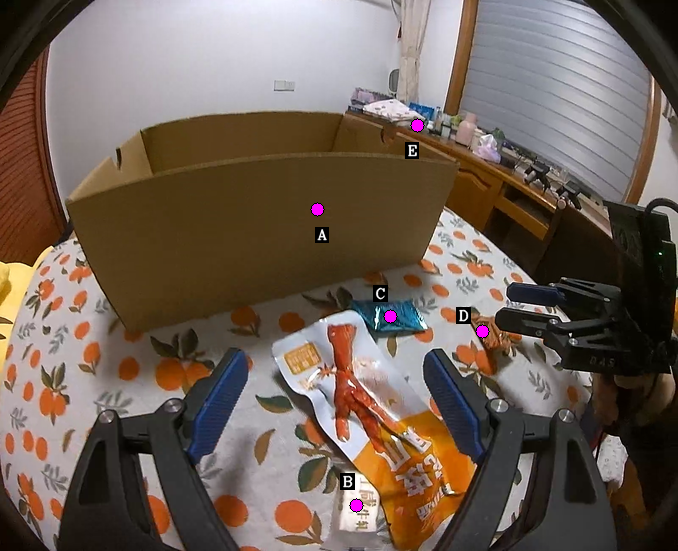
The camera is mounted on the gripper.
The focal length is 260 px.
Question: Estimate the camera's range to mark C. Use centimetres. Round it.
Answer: 21

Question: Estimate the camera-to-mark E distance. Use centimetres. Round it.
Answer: 149

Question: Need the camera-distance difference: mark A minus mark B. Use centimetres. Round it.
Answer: 7

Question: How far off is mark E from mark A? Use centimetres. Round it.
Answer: 176

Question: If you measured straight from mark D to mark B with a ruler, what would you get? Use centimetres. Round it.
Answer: 19

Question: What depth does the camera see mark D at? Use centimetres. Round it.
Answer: 22

